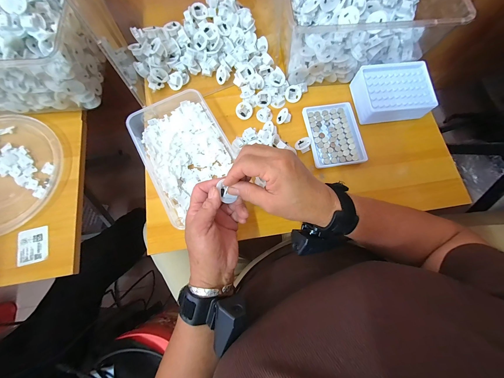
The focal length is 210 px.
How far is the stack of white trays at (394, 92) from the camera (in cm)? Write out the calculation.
Edges: (351, 96), (433, 87)
Real span ≈ 16.2 cm
Span in pixels = √((433 − 351)² + (96 − 87)²) = 82 px
Distance = focal length × real span / span in pixels = 210 × 16.2 / 82 = 41.5 cm
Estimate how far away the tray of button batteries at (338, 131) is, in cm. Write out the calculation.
Edges: (326, 104), (342, 165)
Real span ≈ 12.2 cm
Span in pixels = √((342 − 326)² + (165 − 104)²) = 63 px
Distance = focal length × real span / span in pixels = 210 × 12.2 / 63 = 40.7 cm
